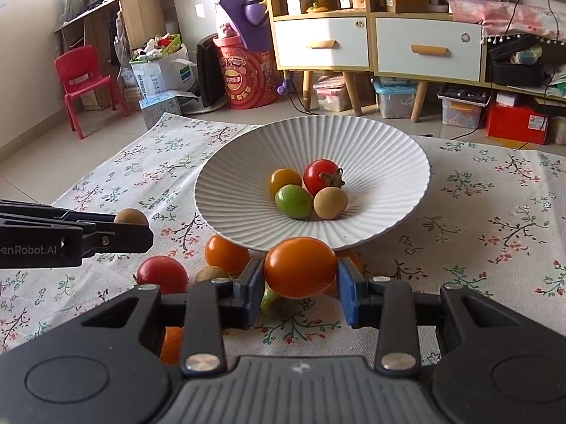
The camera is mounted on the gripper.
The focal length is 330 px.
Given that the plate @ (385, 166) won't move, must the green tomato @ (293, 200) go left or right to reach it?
right
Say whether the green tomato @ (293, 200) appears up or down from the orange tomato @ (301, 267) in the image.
up
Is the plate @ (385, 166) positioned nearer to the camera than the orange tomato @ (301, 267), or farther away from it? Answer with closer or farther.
farther
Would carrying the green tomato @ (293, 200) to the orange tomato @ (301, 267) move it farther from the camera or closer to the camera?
closer
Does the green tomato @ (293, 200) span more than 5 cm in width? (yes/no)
no
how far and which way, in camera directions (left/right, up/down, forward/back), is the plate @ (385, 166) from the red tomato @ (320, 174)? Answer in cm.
6 to the right / 1 up / 2 forward
